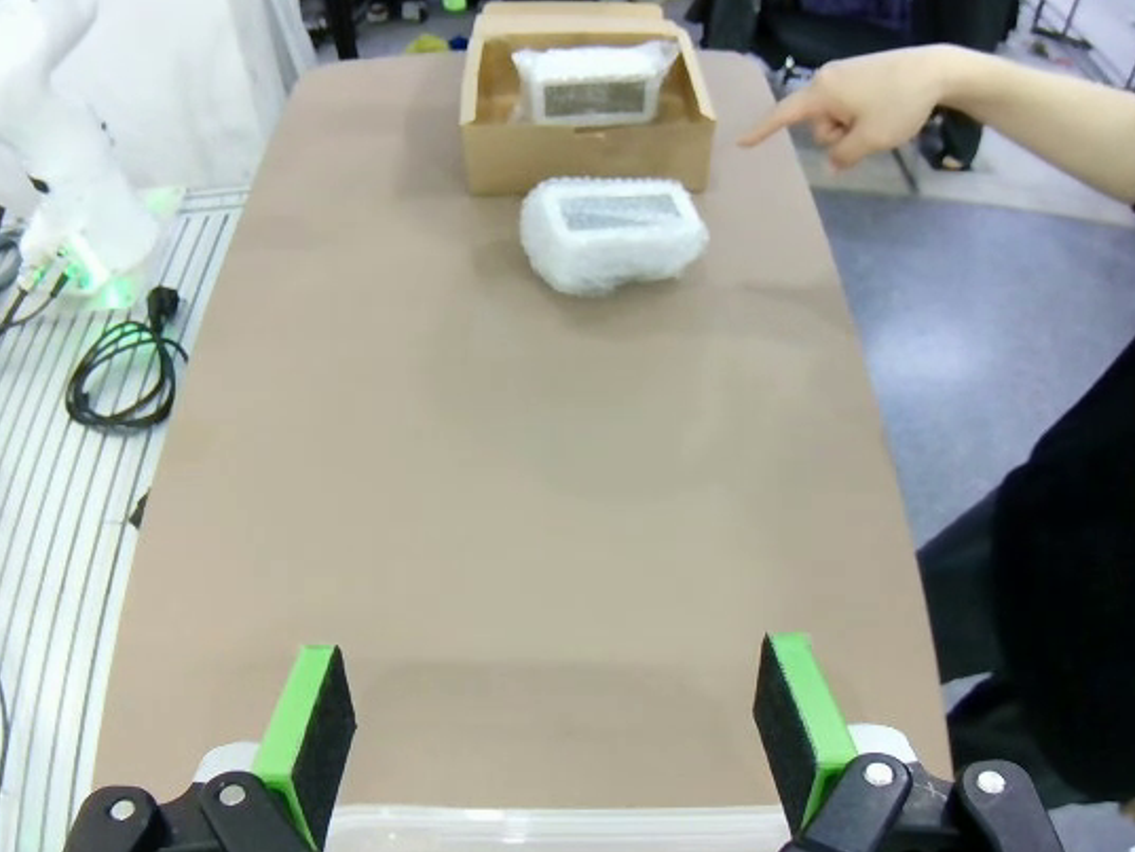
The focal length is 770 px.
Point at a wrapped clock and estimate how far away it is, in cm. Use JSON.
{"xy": [609, 233], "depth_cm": 62.3}
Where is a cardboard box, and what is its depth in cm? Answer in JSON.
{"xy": [493, 149], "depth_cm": 70.2}
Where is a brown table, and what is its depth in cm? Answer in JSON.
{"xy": [501, 468], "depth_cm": 57.7}
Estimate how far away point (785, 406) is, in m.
0.60
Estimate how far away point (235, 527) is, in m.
0.55
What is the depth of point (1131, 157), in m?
0.43
